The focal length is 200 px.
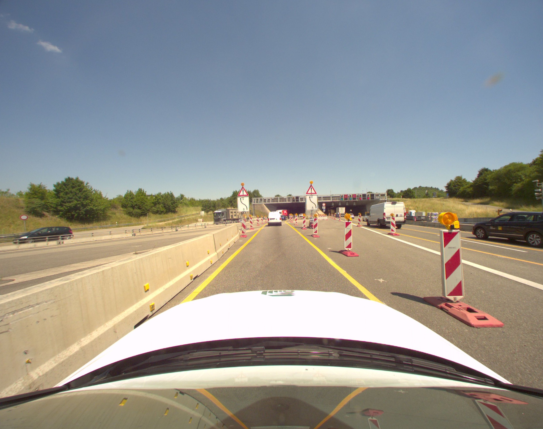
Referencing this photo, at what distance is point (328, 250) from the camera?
870 cm

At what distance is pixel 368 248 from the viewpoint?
359 inches

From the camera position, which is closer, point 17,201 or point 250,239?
point 250,239

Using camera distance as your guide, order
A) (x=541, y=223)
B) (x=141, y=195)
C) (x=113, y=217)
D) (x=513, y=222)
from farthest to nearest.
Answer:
(x=141, y=195), (x=113, y=217), (x=513, y=222), (x=541, y=223)

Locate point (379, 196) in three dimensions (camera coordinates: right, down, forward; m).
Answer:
(39.35, -6.13, 76.60)

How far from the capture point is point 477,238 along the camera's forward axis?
1259 centimetres

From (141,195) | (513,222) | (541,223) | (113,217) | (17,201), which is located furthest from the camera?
(141,195)

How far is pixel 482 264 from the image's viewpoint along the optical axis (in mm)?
6035

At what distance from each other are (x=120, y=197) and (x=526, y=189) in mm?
100653

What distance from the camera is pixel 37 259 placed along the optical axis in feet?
28.8

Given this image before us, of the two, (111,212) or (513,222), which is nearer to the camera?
(513,222)

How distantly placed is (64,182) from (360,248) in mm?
57633

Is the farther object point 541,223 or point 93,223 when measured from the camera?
point 93,223

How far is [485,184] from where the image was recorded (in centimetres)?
6459

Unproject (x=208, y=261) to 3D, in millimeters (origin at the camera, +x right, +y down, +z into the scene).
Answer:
(-1949, 1399, 5978)

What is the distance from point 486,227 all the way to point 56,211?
64910mm

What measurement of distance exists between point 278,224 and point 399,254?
18447 mm

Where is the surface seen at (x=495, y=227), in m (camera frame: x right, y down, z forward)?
(12.17, 0.77, 11.24)

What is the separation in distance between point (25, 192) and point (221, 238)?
181 ft

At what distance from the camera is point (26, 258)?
31.6 feet

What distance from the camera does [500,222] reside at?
1097 centimetres

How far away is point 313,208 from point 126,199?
5754cm

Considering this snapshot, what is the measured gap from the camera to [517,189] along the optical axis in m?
46.6
